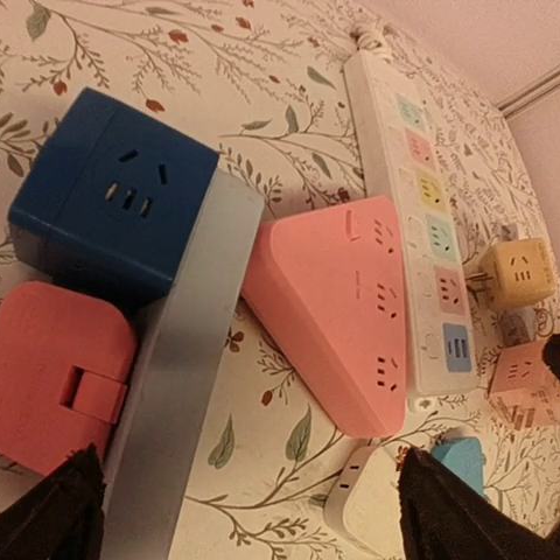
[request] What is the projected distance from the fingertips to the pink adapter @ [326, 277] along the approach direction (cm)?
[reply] Roughly 10.6cm.
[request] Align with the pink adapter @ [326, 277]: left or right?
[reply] Right.
